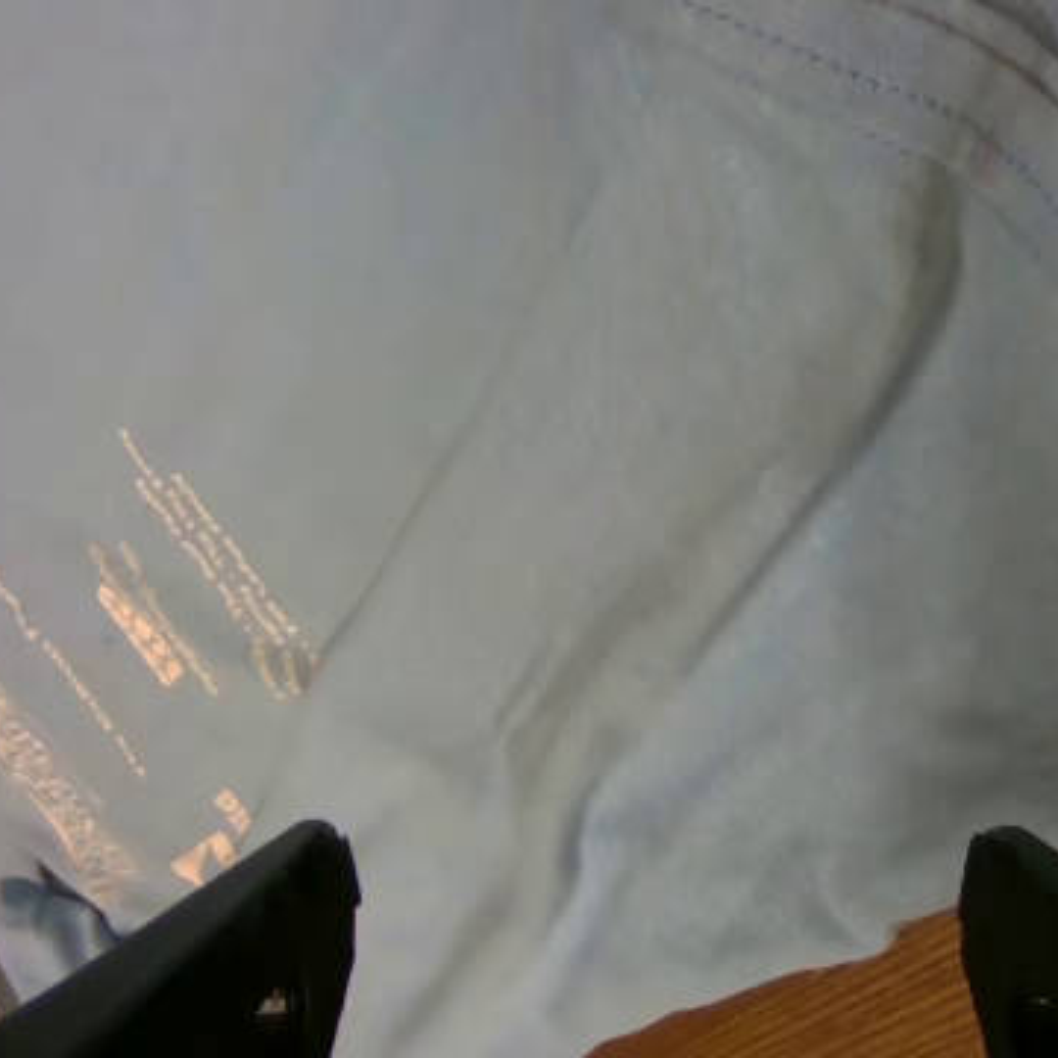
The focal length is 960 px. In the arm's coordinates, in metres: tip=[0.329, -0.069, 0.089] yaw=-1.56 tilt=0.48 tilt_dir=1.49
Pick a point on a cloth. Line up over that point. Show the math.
Cloth: at (674, 451)
Where the gripper would land: (906, 537)
Error right in the image ≈ -0.049 m
Error up in the image ≈ 0.010 m
Image right, in the arm's axes = (cos(yaw), sin(yaw)) = (cos(-1.56), sin(-1.56)) = (0.011, -1.000)
Image up, in the arm's axes = (-sin(yaw), cos(yaw)) = (1.000, 0.011)
Move = error right · image right + error up · image up = -0.049 · (0.011, -1.000) + 0.010 · (1.000, 0.011) = (0.009, 0.049) m
New position = tip + move = (0.329, -0.069) + (0.009, 0.049) = (0.338, -0.020) m
Length of the move = √(0.009² + 0.049²) = 0.050 m
Lined up before moving (within 0.02 m)? 0.050 ≥ 0.02, so no
